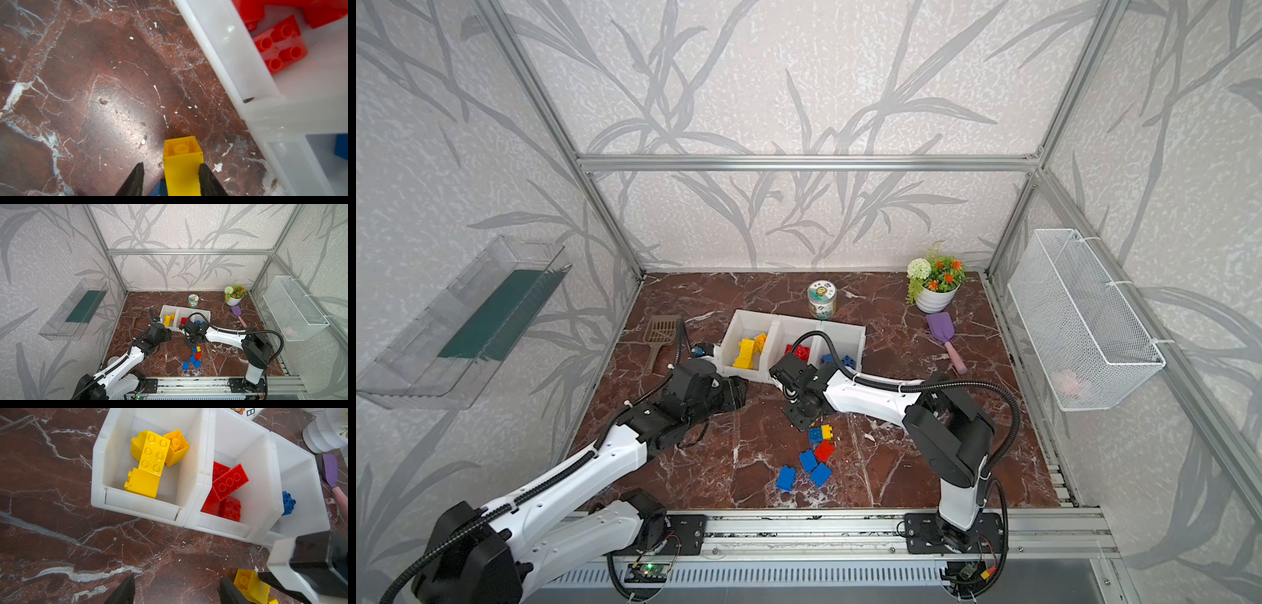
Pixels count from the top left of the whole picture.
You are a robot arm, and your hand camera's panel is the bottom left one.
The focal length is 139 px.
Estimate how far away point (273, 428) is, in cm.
40.6
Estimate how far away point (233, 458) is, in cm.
30.6
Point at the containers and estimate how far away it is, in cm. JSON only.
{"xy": [142, 508], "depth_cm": 17.5}
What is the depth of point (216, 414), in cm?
22.3
